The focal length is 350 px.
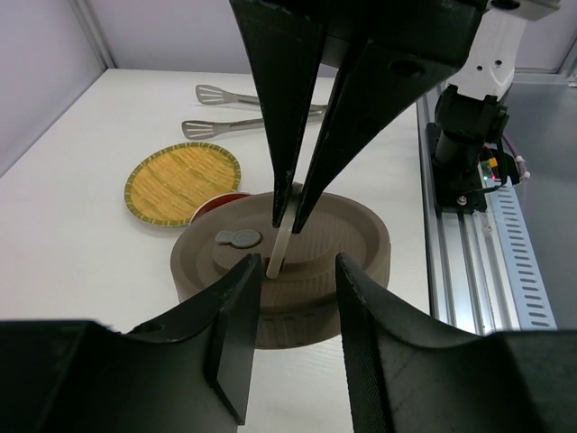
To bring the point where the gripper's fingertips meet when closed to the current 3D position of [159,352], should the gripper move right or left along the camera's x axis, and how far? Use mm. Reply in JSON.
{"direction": "left", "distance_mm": 19}

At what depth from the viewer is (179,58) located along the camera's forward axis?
820mm

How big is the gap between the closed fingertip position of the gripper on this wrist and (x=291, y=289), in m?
0.013

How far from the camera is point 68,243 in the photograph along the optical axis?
19.74 inches

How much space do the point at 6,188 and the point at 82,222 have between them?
181mm

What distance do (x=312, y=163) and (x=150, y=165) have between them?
1.656 feet

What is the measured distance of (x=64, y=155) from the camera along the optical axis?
62.7cm

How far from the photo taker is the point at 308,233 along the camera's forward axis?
19.1 cm

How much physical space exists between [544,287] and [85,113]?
838 mm

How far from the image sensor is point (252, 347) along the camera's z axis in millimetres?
121

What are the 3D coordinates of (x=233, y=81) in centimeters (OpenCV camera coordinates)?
(-12.8, -29.3, 75.9)

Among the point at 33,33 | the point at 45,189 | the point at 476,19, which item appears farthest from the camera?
the point at 33,33

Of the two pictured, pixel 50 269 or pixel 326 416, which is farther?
pixel 50 269

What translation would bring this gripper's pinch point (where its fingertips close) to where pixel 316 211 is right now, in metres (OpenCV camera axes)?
(0.013, -0.022, 0.065)

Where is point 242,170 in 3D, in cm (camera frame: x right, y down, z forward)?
(-8.4, -7.7, 58.0)

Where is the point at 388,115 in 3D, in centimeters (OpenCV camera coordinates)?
(2.9, -3.1, 10.7)

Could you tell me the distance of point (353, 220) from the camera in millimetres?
199

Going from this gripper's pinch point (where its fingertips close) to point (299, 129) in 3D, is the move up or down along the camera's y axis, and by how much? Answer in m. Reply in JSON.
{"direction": "up", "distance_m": 0.049}

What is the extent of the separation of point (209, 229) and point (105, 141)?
21.75 inches

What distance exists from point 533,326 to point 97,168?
672 mm

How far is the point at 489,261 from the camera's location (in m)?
0.446

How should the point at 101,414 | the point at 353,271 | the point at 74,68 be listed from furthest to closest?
the point at 74,68 → the point at 353,271 → the point at 101,414

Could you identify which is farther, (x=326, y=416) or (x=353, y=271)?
(x=326, y=416)

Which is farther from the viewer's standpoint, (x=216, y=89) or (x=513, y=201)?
(x=216, y=89)

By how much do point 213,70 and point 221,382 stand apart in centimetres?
86.1

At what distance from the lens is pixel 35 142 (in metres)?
0.657

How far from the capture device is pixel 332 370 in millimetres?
374
